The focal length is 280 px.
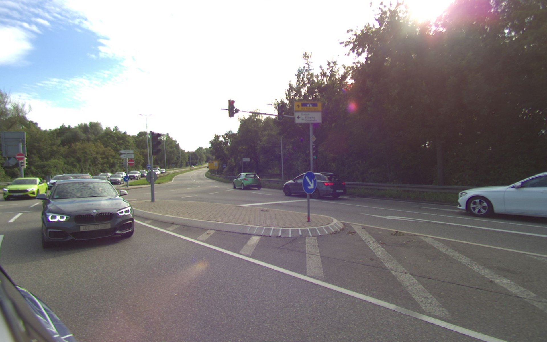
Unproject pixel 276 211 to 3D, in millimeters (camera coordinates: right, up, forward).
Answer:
(244, -1407, 9936)

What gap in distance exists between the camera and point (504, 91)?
1406 cm

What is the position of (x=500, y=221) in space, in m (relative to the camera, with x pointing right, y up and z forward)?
(6.64, -1.42, 8.15)

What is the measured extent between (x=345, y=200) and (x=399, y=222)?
6.43 m

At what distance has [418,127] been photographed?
16.5m

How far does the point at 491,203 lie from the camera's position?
905 cm

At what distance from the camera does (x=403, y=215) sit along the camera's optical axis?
9.36 m

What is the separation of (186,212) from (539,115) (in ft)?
57.0

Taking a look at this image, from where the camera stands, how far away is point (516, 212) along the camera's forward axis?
839 centimetres

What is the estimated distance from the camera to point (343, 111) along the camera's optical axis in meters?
22.4

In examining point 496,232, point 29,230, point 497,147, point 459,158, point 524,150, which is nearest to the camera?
point 496,232

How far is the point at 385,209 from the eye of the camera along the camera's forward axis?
35.5 ft

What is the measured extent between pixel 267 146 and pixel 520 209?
27.7 m

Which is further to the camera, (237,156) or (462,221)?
(237,156)

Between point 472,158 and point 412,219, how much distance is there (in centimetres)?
979

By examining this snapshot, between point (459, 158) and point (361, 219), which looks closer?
point (361, 219)

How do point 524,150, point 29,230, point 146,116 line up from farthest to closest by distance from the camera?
1. point 146,116
2. point 524,150
3. point 29,230

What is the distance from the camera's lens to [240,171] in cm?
4408

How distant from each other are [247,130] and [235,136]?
3.38 m

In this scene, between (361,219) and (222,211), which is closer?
(361,219)

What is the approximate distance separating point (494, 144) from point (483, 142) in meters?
0.52

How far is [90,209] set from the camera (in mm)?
6542

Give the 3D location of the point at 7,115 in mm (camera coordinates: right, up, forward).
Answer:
(-49273, 10002, 53544)
